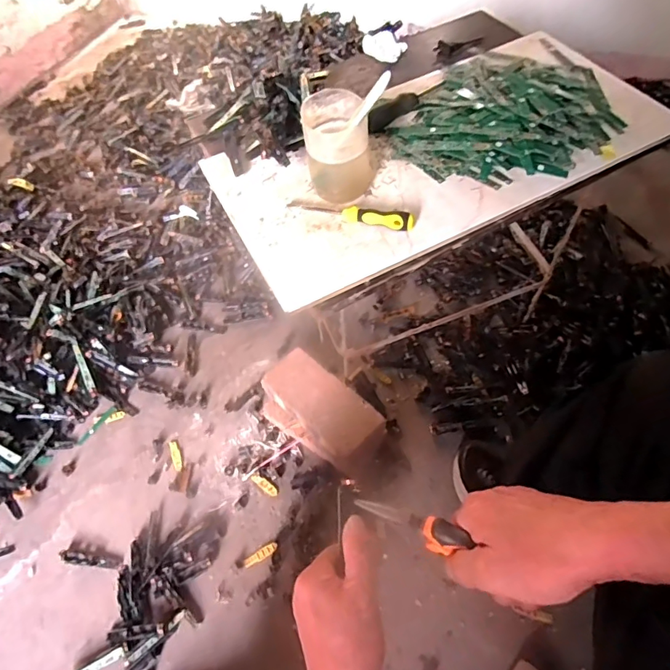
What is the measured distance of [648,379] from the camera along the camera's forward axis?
401 mm

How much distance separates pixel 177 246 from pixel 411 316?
561mm

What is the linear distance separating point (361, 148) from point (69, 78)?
1458mm

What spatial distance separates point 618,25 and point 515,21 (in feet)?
0.811

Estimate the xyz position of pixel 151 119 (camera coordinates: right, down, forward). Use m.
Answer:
(-0.524, -0.615, 1.349)

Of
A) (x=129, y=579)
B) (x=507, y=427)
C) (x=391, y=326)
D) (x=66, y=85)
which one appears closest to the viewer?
(x=129, y=579)

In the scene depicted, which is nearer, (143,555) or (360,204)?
(360,204)

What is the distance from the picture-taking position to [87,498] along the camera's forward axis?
0.844 metres

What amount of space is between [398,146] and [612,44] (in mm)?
980

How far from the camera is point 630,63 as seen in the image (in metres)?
1.166

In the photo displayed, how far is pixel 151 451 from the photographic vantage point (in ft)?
2.904

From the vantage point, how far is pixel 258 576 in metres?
0.763

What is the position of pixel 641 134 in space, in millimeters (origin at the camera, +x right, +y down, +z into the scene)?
(398, -260, 613)

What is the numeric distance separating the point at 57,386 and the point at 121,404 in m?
0.123

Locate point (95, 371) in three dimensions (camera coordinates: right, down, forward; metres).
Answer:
(-0.475, 0.072, 0.934)

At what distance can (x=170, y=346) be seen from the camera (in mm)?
995

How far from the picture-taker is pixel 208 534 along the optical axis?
0.798m

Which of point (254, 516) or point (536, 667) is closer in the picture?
point (536, 667)

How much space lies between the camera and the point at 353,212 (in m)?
0.561

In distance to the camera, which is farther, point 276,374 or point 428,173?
point 276,374

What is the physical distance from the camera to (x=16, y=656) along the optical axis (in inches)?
28.55

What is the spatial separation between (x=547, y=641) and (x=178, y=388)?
0.758m

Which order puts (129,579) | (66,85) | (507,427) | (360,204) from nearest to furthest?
(360,204)
(129,579)
(507,427)
(66,85)
